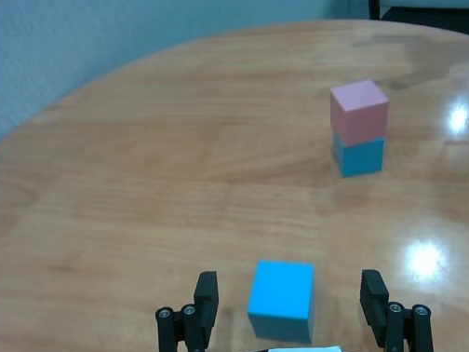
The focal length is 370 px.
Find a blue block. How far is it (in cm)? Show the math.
Pixel: (282, 294)
Opposite edges: (279, 340), (285, 262)
Span in pixels = sqrt((285 - 279)^2 + (340 - 262)^2) = 78 px
Actual span: about 4.0 cm
Depth = focal length * actual span / span in pixels = 370 * 4.0 / 78 = 19.0 cm
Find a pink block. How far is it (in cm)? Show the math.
Pixel: (358, 103)
Opposite edges: (352, 83), (366, 141)
Span in pixels = sqrt((366 - 352)^2 + (141 - 83)^2) = 60 px
Actual span: about 4.1 cm
Depth = focal length * actual span / span in pixels = 370 * 4.1 / 60 = 25.3 cm
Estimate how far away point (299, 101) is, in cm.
35.4
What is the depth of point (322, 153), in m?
0.296
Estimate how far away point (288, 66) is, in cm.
40.6
